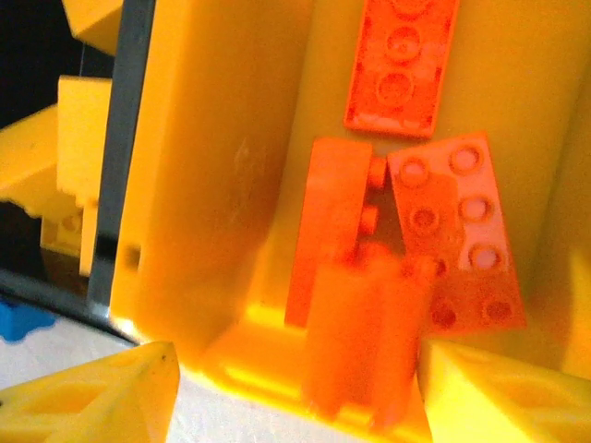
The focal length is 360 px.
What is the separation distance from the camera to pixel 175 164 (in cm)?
9.0

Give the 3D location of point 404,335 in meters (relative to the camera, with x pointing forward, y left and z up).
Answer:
(0.084, -0.026, -0.026)

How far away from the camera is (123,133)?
89mm

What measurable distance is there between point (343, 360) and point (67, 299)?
117mm

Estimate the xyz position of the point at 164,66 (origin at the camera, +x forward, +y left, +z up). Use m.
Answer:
(0.084, 0.029, 0.036)

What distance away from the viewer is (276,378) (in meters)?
0.12

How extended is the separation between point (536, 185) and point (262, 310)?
112 millimetres

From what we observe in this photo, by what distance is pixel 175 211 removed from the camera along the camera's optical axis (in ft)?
0.31

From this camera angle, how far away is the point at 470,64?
0.427ft

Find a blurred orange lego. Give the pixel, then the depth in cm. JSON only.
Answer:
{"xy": [366, 341], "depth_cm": 8.4}

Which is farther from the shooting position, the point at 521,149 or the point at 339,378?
the point at 521,149

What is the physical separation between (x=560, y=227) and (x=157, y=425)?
125mm

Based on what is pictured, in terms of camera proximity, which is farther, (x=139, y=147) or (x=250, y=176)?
(x=250, y=176)

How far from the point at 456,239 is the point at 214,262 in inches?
3.05

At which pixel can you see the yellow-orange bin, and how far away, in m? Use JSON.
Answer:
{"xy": [212, 185], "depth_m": 0.106}

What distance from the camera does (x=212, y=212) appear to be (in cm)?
11.0

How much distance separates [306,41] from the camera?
14.4 cm

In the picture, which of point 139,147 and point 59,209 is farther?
point 59,209

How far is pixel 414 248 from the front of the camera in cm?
11.8
